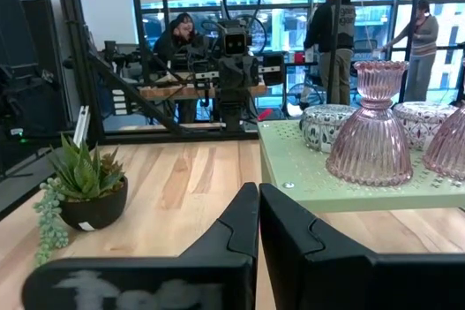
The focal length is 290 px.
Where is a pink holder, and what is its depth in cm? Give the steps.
Pixel: (367, 161)
Opposite edges: (369, 62), (369, 185)
Span in pixels = 185 − 62 = 123 px
True span ≈ 9.4 cm
Depth = focal length × true span ÷ span in pixels = 290 × 9.4 ÷ 123 = 22.2 cm
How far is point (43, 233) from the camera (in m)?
0.362
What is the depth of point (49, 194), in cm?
36.1
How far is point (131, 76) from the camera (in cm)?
214.5
